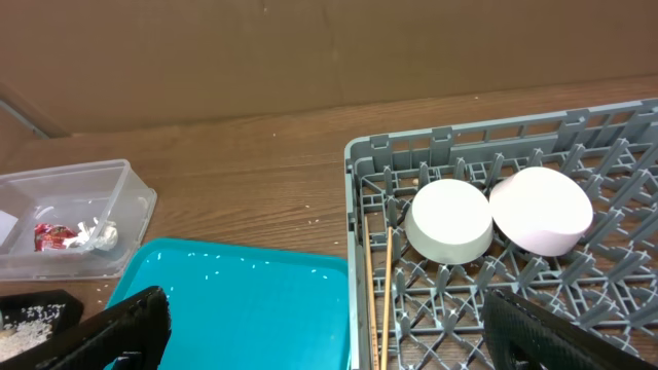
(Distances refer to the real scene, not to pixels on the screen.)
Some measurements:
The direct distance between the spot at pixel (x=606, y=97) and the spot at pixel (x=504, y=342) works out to 72.5 cm.
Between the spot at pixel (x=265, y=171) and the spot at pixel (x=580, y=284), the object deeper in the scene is the spot at pixel (x=265, y=171).
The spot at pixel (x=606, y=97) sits 60.3 cm from the camera.
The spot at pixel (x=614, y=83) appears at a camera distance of 61.7 cm.
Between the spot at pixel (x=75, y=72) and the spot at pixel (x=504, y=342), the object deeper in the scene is the spot at pixel (x=75, y=72).
